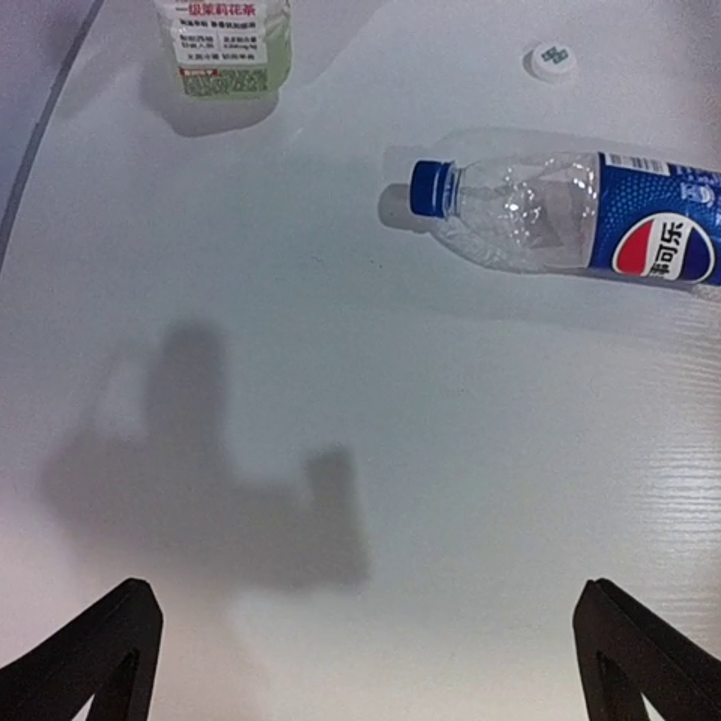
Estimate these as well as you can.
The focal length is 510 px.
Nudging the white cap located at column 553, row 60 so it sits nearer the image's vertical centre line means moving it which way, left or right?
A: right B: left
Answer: B: left
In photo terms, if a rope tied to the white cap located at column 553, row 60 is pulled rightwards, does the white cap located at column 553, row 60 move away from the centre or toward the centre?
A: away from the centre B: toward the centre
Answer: A: away from the centre
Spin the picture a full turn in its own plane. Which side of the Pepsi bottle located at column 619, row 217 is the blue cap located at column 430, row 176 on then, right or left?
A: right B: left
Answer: B: left
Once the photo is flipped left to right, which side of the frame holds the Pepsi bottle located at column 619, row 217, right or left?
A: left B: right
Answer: A: left
